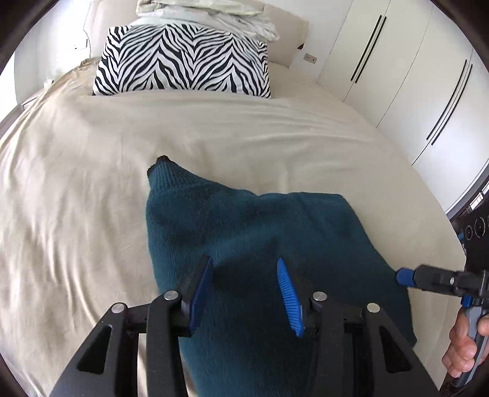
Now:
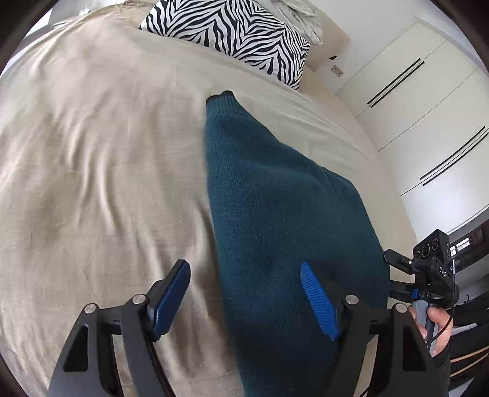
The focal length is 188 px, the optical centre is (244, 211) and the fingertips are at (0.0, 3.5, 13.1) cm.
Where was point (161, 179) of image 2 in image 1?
[122, 281]
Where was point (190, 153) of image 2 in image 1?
[143, 243]
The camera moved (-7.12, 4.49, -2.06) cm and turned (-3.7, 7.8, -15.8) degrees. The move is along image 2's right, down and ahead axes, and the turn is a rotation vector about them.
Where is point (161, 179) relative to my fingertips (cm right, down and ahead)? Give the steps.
In image 1: (122, 281)
Lens distortion: too large to triangulate
Depth ≈ 14.2 cm
Right of the camera ≈ -6.8 cm
Down from the camera ≈ -2.6 cm
Offset = (right, down, depth) − fingertips = (-6.8, -2.6, 14.2) − (0.0, 3.5, 13.1) = (-6.8, -6.1, 1.1) cm
Is that point where the fingertips would close? no
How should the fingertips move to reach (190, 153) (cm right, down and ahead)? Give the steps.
In image 1: (143, 243)
Lens distortion: too large to triangulate
Depth ≈ 16.9 cm
Right of the camera ≈ -5.2 cm
Down from the camera ≈ -5.6 cm
Offset = (right, down, depth) − fingertips = (-5.2, -5.6, 16.9) − (0.0, 3.5, 13.1) = (-5.2, -9.1, 3.8) cm
Is that point where the fingertips would close? no
